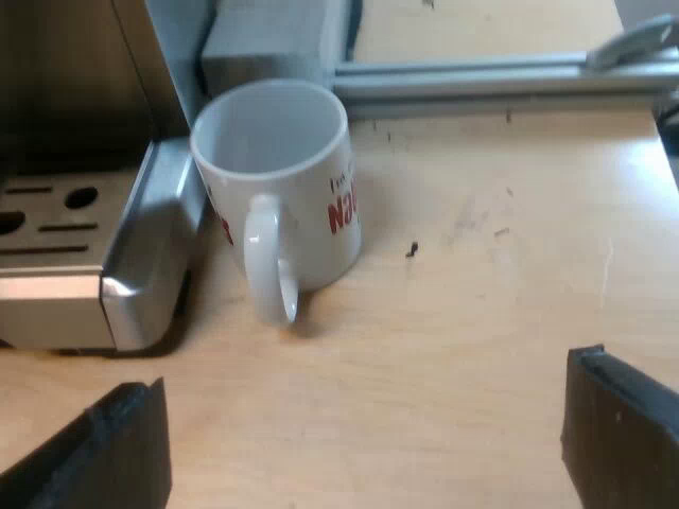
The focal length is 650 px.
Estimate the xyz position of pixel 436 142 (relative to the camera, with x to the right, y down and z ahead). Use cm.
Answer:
(6.1, -8.6, 45.1)

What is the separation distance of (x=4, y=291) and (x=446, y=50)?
36.7cm

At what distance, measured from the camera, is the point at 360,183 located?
1.418ft

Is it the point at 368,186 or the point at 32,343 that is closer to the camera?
the point at 32,343

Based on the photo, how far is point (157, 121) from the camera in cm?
39.3

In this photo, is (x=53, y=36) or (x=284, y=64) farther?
(x=284, y=64)

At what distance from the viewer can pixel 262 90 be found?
357 mm

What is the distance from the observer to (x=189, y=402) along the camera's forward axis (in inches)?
13.27

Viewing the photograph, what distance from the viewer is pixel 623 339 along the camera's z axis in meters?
0.333

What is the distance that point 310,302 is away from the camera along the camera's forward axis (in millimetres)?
371

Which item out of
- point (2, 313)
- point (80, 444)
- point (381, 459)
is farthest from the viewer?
point (2, 313)

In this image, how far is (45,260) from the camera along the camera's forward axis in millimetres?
332

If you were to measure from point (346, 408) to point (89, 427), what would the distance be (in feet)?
0.802

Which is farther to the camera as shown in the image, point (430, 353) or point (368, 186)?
point (368, 186)

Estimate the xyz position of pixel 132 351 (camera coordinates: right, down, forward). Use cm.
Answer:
(-12.0, 4.7, 36.2)

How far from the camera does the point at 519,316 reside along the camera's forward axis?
0.350m

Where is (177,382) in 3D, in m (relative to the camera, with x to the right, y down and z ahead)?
(-0.091, 0.062, 0.346)

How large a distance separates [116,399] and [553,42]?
50.0 centimetres

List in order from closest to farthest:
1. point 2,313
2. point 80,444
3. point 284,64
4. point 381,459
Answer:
point 80,444, point 381,459, point 2,313, point 284,64

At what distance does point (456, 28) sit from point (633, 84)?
163mm

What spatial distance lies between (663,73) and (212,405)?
14.07 inches

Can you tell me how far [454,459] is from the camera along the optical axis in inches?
11.84

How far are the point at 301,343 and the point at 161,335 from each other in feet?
0.244
